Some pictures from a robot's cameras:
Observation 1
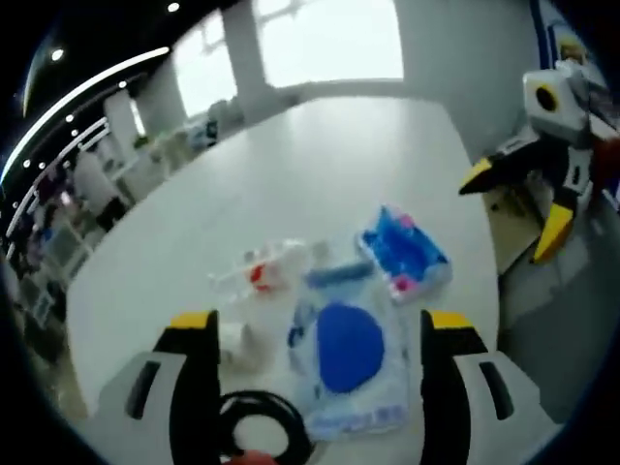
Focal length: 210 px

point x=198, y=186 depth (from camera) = 597 mm
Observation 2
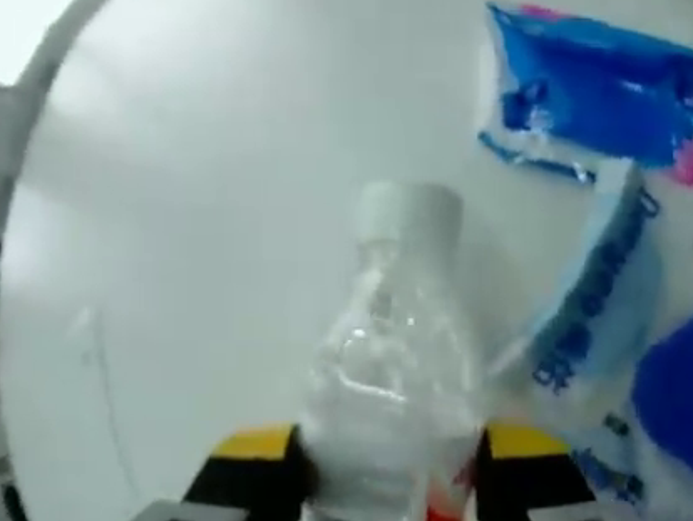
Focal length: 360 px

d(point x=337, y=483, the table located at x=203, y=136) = 250 mm
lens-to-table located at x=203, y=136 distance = 248 mm
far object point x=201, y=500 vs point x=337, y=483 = point x=337, y=483
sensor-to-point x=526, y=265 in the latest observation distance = 136 mm
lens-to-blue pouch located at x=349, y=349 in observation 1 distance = 192 mm
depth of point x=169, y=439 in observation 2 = 195 mm
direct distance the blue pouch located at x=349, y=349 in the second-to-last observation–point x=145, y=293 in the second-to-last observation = 393 mm
